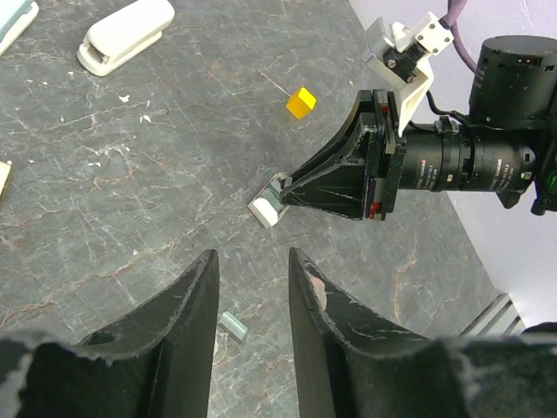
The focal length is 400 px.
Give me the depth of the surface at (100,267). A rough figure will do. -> Estimated at 274 millimeters.
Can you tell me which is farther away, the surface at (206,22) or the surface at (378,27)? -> It would be the surface at (206,22).
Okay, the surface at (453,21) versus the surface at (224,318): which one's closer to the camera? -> The surface at (453,21) is closer to the camera.
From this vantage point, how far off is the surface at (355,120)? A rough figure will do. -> Estimated at 348 millimeters.
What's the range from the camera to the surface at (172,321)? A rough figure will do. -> Estimated at 82 millimeters.
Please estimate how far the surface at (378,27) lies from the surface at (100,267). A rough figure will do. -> Straight line: 260 millimeters.
